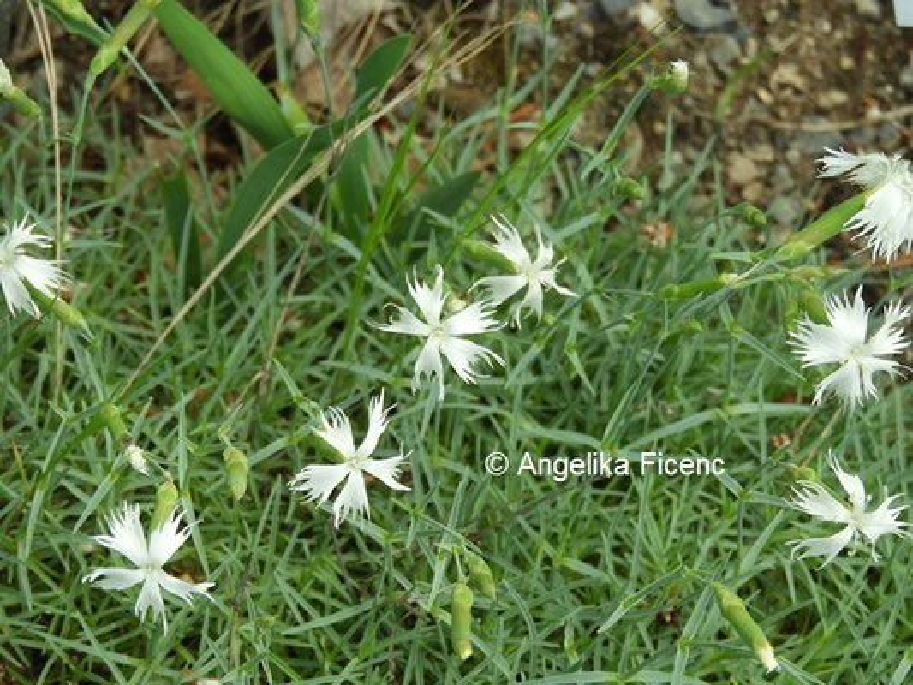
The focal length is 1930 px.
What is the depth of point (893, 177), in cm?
40.1
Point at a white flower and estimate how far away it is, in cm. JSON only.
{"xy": [350, 464], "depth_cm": 39.9}
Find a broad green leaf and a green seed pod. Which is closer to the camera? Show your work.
Broad green leaf: at (274, 178), depth: about 47.8 cm
Green seed pod: at (745, 625), depth: about 38.5 cm
Comparison: 38.5 < 47.8
Closer: green seed pod
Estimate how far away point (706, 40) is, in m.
0.608
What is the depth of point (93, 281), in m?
0.517
